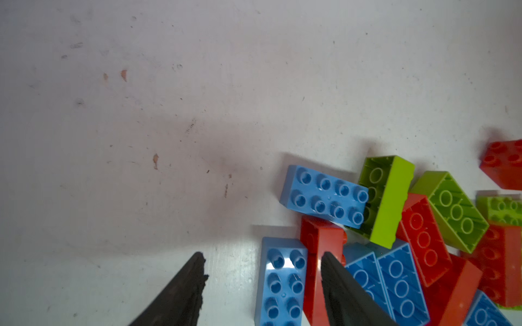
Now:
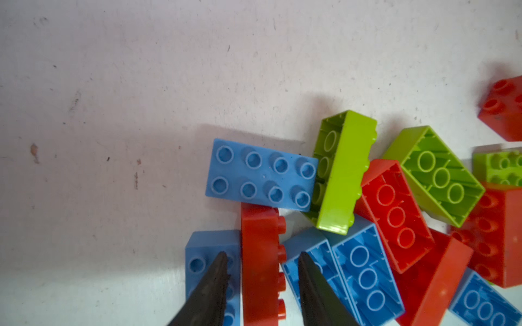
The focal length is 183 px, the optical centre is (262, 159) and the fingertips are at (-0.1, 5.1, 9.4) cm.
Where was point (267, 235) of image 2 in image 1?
[336, 242]
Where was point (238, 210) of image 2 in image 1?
[299, 223]
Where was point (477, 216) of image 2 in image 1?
[483, 246]
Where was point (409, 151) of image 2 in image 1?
[433, 189]
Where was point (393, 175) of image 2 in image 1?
[421, 206]
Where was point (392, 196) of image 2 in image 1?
[421, 223]
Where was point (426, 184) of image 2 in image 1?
[445, 216]
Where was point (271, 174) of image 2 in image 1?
[336, 196]
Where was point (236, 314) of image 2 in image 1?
[301, 307]
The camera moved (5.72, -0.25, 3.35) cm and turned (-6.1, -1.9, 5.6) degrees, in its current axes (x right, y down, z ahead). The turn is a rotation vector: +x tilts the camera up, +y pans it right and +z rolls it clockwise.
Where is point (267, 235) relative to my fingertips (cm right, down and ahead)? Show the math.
Same point in image 1: (336, 242)
Lens distortion: small
Corrected for the turn = (336, 242) rotated by (6.1, 1.9, -5.6) degrees = (347, 213)
Parallax in x = 347 − 267 = 80 px
Pixels from centre = 347 − 262 = 85 px
Depth = (focal length × move right − pixels from centre × move ahead) ÷ parallax = (183 × 5.72 − 85 × 3.35) ÷ 80 = (1046.76 − 284.75) ÷ 80 = 762.01 ÷ 80 = 9.5 cm
Right of the camera ≈ 0.3 cm
Down from the camera ≈ 3.7 cm
From the fingertips = (right, down, depth) − fingertips = (0.3, 3.7, 9.5) − (-0.1, 5.1, 9.4) = (0.4, -1.4, 0.1) cm
Between the fingers? maybe
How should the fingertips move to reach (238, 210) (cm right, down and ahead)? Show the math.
Same point in image 1: (299, 223)
Lens distortion: small
Corrected for the turn = (299, 223) rotated by (6.1, 1.9, -5.6) degrees = (309, 198)
Parallax in x = 309 − 238 = 71 px
Pixels from centre = 309 − 262 = 47 px
Depth = (focal length × move right − pixels from centre × move ahead) ÷ parallax = (183 × 5.72 − 47 × 3.35) ÷ 71 = (1046.76 − 157.45) ÷ 71 = 889.31 ÷ 71 = 12.5 cm
Right of the camera ≈ -1.6 cm
Down from the camera ≈ 3.3 cm
From the fingertips = (right, down, depth) − fingertips = (-1.6, 3.3, 12.5) − (-0.1, 5.1, 9.4) = (-1.5, -1.8, 3.1) cm
Between the fingers? no
